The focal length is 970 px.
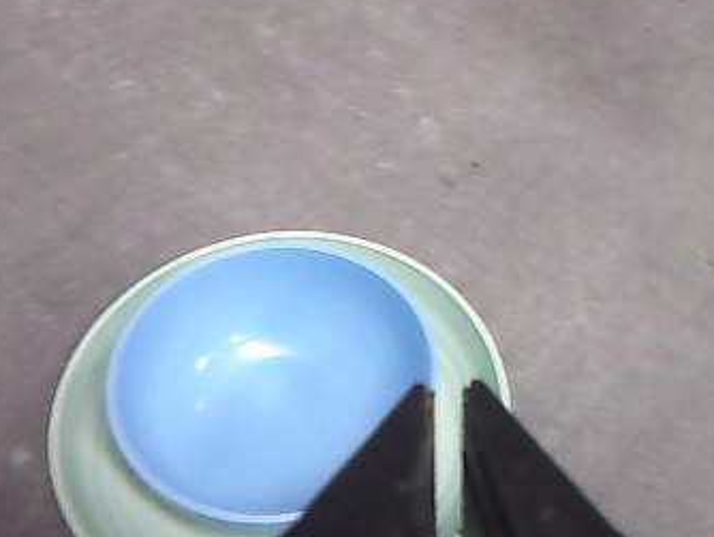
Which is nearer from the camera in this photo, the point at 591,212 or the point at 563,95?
the point at 591,212

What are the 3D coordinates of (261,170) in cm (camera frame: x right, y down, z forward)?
(-5.6, -5.8, 57.4)

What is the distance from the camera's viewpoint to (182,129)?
59.6 cm

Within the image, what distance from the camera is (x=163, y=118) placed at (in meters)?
0.603

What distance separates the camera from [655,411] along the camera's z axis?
18.62 inches

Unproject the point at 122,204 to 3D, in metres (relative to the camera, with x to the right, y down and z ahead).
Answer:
(-0.130, -0.037, 0.556)

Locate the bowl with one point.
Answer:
(266, 381)

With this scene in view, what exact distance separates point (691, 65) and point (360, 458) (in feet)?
2.009

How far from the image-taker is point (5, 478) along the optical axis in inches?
17.77

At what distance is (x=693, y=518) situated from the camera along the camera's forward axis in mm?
439

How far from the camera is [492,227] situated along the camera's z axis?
0.546 metres

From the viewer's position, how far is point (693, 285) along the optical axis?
1.718ft

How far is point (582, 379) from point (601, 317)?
0.042 meters

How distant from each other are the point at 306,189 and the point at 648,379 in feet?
0.715

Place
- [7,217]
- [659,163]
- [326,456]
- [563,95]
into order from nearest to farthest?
[326,456] < [7,217] < [659,163] < [563,95]

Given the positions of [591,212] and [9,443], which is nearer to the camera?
[9,443]

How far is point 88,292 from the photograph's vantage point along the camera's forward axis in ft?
1.694

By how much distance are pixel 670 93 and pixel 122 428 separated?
1.354ft
